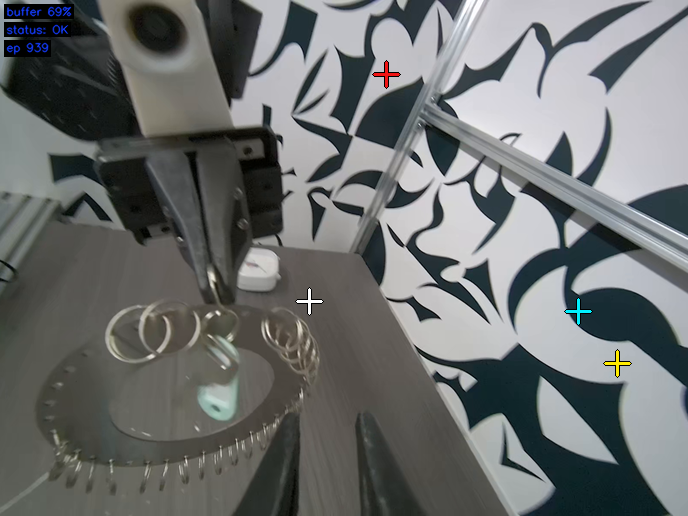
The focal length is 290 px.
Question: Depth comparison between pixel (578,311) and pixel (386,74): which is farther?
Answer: pixel (386,74)

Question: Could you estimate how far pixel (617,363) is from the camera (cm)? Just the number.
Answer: 40.6

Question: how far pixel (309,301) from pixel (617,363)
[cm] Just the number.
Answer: 50.8

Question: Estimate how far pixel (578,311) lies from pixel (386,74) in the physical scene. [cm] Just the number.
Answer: 57.3

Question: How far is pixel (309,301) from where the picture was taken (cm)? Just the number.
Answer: 64.2

